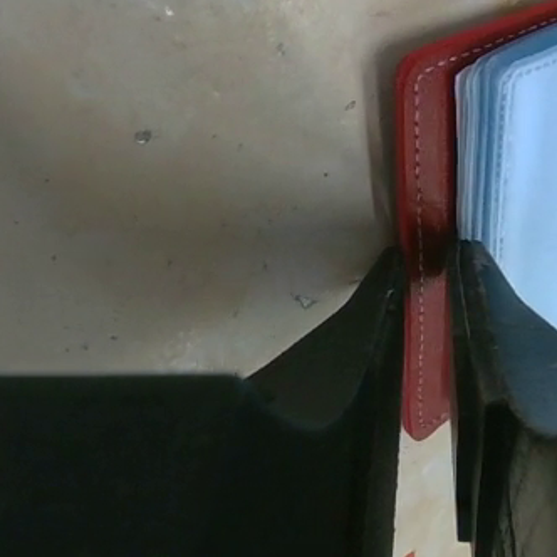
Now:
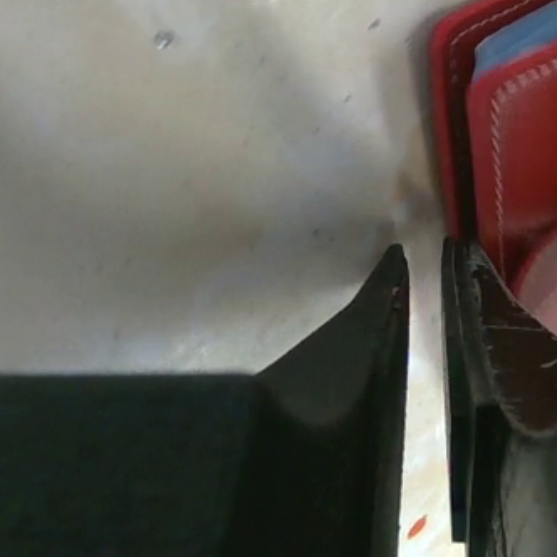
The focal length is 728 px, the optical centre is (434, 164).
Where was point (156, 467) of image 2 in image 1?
on the gripper
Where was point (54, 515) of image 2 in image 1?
on the gripper
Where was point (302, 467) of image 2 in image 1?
on the gripper
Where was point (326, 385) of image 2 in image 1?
on the gripper
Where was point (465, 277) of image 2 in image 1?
on the gripper
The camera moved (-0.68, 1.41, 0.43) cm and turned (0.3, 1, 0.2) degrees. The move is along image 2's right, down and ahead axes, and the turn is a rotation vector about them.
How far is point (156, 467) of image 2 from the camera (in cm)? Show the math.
Match in image 1: it moves with the camera, so can't triangulate
Estimated depth ~ 3.2 cm
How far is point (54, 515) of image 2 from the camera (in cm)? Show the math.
Match in image 1: it moves with the camera, so can't triangulate
Estimated depth ~ 3.1 cm
